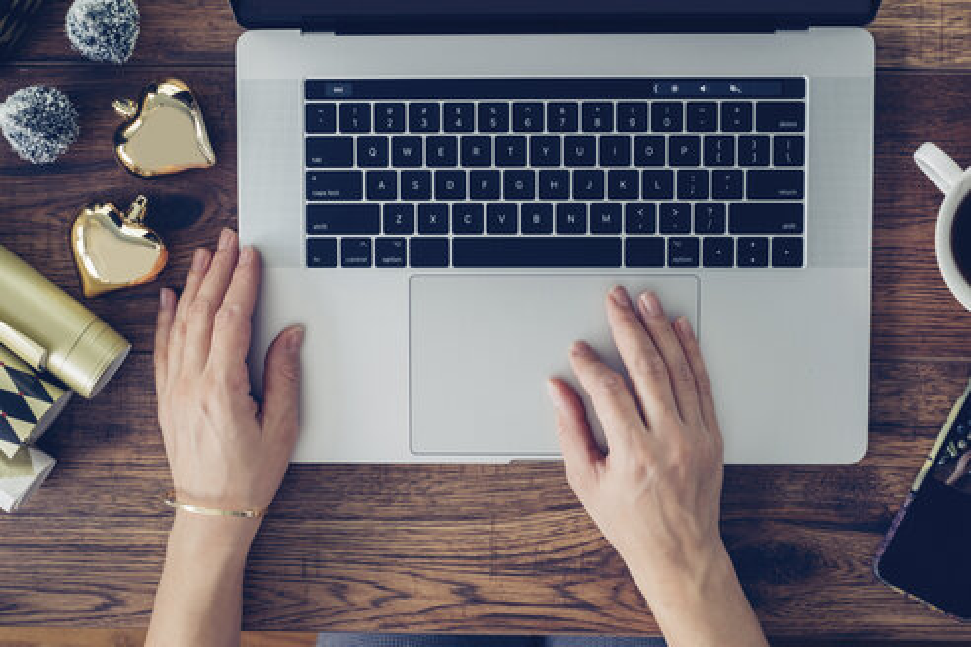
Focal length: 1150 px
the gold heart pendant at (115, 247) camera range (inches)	25.5
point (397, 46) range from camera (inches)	24.7
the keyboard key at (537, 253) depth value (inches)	24.8
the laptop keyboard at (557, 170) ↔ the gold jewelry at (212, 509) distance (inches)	10.7
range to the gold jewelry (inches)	25.7
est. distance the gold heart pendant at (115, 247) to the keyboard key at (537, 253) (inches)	9.3
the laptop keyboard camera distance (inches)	24.8
